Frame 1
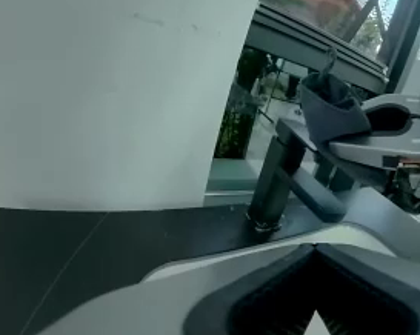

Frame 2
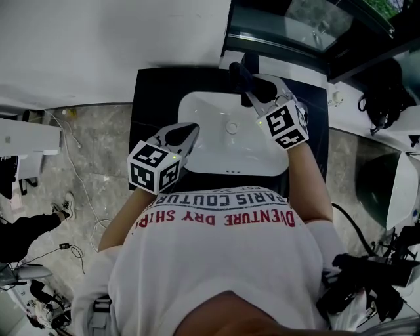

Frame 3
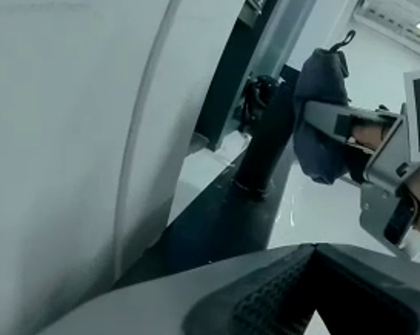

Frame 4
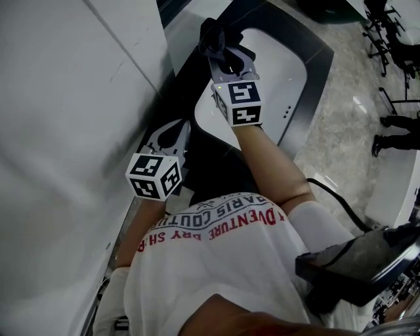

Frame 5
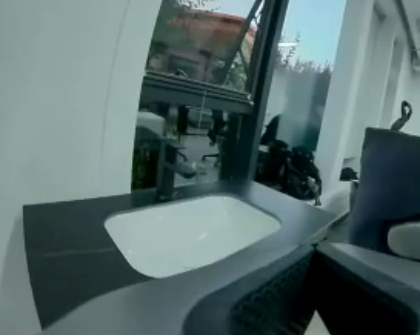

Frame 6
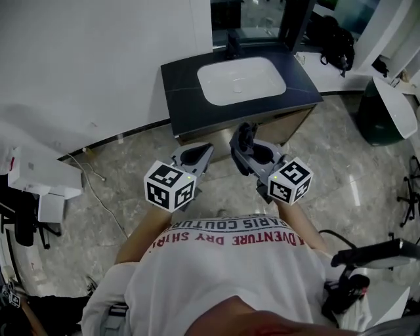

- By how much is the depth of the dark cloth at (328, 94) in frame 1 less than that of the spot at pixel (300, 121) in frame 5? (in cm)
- 176.5 cm.
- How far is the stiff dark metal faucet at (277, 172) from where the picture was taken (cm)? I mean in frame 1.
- 33.9 cm.
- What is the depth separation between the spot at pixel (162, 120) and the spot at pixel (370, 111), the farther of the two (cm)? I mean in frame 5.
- 94.2 cm.
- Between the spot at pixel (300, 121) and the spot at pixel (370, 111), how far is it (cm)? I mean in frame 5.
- 120.9 cm.
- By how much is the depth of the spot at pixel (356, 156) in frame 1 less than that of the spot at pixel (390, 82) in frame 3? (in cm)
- 295.3 cm.
